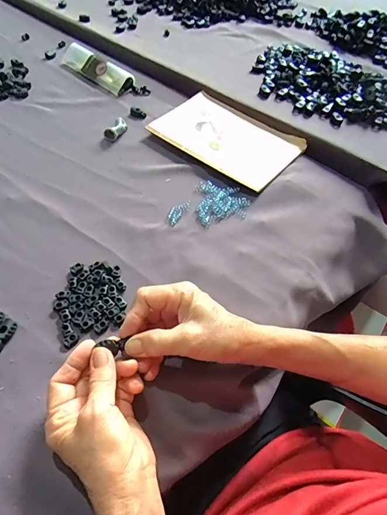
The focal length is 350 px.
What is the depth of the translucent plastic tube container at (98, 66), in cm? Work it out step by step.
Edge pixels: (65, 51), (130, 88)
True size ≈ 13.4 cm
Apparent size = √((130 - 65)² + (88 - 51)²) = 75 px
Distance from the camera = focal length · true size / apparent size = 350 · 13.4 / 75 = 62.5 cm
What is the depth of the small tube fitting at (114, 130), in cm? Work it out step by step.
Edge pixels: (105, 139), (125, 121)
True size ≈ 4.0 cm
Apparent size = √((125 - 105)² + (139 - 121)²) = 27 px
Distance from the camera = focal length · true size / apparent size = 350 · 4.0 / 27 = 51.9 cm
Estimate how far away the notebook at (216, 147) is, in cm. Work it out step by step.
Edge pixels: (146, 126), (306, 145)
True size ≈ 25.0 cm
Apparent size = √((306 - 146)² + (145 - 126)²) = 161 px
Distance from the camera = focal length · true size / apparent size = 350 · 25.0 / 161 = 54.3 cm
